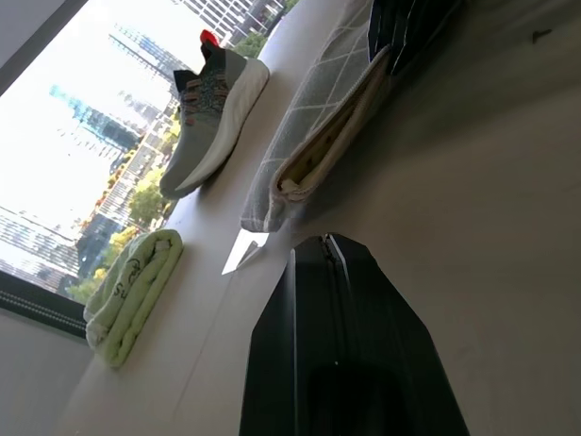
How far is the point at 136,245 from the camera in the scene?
421 millimetres

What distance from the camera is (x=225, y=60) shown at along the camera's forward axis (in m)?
0.51

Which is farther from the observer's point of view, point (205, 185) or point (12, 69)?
point (12, 69)

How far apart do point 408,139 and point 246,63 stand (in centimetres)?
41.7

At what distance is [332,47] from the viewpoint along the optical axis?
0.25 meters

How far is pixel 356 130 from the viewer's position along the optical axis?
0.17 meters

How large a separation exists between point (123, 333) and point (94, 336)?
0.04m

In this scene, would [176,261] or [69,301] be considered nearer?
[176,261]

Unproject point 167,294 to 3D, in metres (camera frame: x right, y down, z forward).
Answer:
(-0.125, 0.079, 0.380)

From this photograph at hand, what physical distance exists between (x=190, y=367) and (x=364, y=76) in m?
0.20

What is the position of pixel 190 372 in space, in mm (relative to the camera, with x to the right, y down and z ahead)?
(-66, 101, 242)

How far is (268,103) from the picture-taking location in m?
0.46

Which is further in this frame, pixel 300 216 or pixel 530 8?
pixel 300 216

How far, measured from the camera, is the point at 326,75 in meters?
0.23

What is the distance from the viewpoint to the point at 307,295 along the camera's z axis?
67mm

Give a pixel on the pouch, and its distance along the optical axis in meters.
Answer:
(319, 95), 0.223 meters

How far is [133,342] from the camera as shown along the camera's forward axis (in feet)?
1.27

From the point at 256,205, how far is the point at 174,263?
0.722 feet
